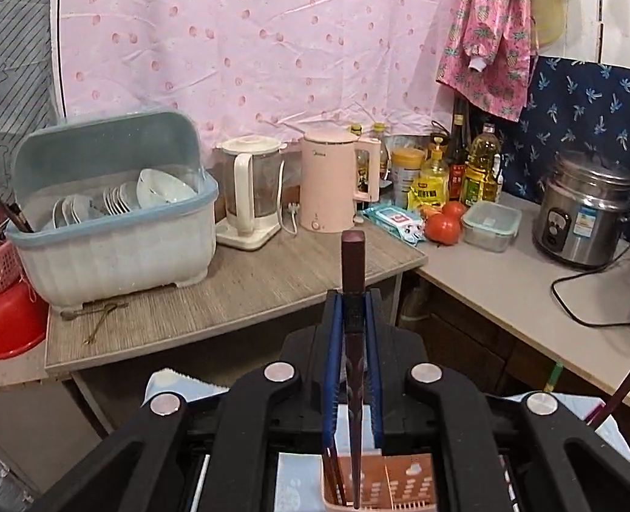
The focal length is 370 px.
the surface at x=328, y=247 further than 200 cm from cam
Yes or no? No.
What's the camera's distance to the dish rack @ x=110, y=228? Give it in cm. Number only. 54.9
Need to know if the blue spotted tablecloth @ x=301, y=507 is further from the camera than the surface at x=580, y=379. Yes or no? No.
Where along the depth axis is the surface at x=75, y=133, counting from the camera? Give it in cm. Number only. 58.3
depth of the surface at x=277, y=195
Give it in cm. Number only. 87.6
Do you think the surface at x=72, y=233 or the surface at x=116, y=203 is closer to the camera? surface at x=72, y=233
What's the spatial distance between the dish rack @ x=110, y=228 and the blue spotted tablecloth @ x=301, y=507? Give it in cm. Number only. 49.6
Is the gap between the camera and the surface at x=352, y=32 smaller than 60 cm? Yes or no? No.
